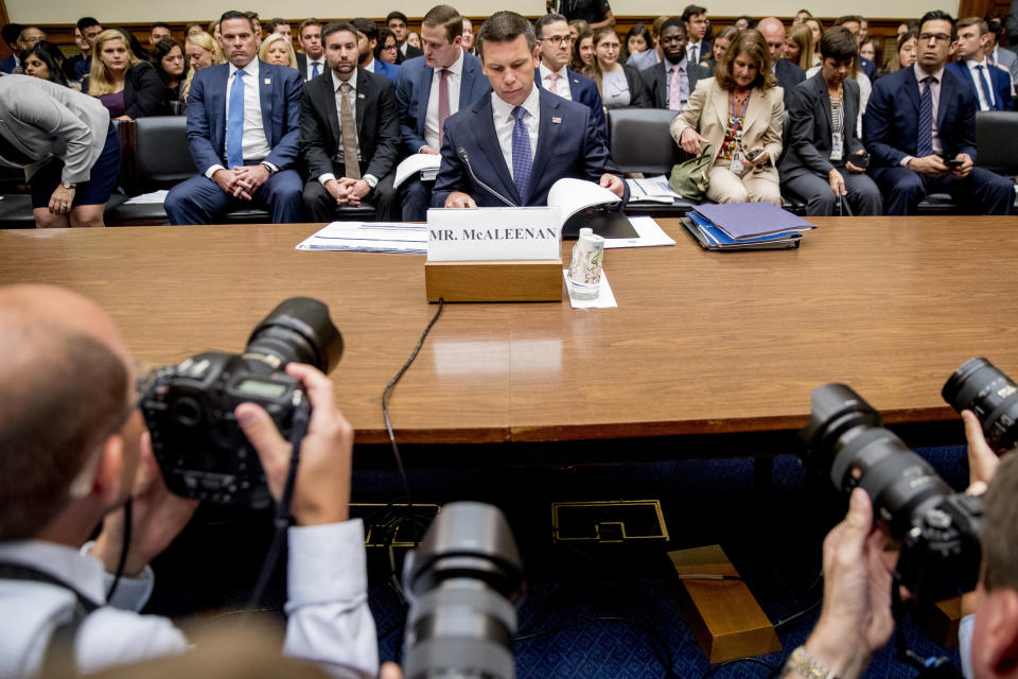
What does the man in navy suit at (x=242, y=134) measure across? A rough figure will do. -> 42 centimetres
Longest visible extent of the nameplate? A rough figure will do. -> 26 centimetres
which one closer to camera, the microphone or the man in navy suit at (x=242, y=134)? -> the microphone
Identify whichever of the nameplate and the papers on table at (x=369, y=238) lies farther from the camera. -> the papers on table
